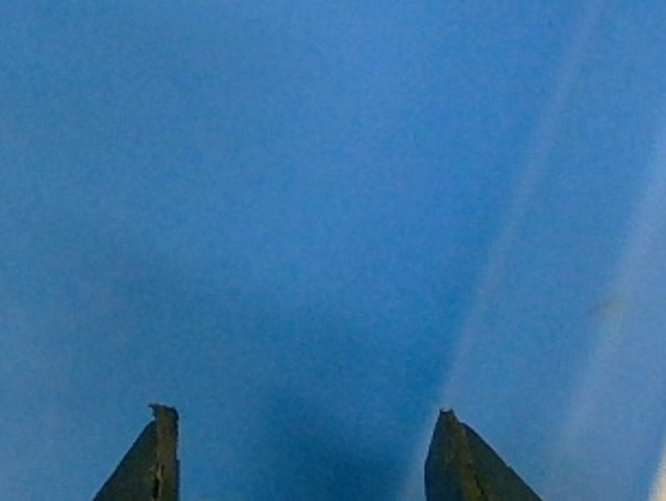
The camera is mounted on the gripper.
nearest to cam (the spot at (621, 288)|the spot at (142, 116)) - The spot at (621, 288)
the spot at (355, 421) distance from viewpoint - 144 mm
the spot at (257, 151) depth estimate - 156 mm
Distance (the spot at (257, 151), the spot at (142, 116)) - 21 mm
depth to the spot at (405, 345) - 150 mm
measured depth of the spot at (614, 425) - 124 mm
